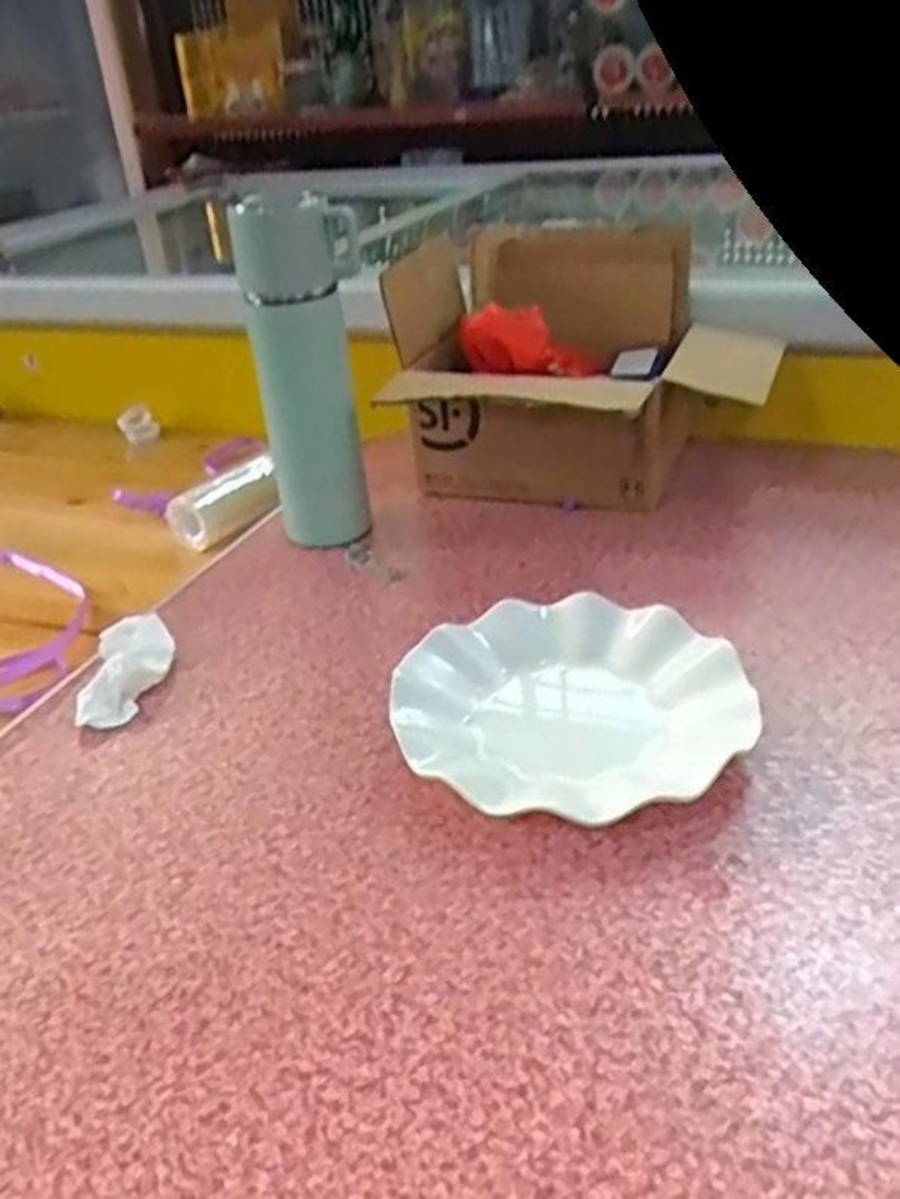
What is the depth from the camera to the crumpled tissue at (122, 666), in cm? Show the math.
Edges: (150, 612), (105, 731)
Real span across the line of sight ≈ 7.7 cm
Apparent span = sqrt((150 - 105)^2 + (731 - 612)^2) = 127 px
Focal length ≈ 960 px
Depth = focal length * real span / apparent span = 960 * 7.7 / 127 = 58.2 cm
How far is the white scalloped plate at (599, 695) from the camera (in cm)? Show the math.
Edges: (389, 710), (761, 710)
Real span across the line of sight ≈ 19.9 cm
Apparent span = 761 - 389 = 372 px
Depth = focal length * real span / apparent span = 960 * 19.9 / 372 = 51.4 cm
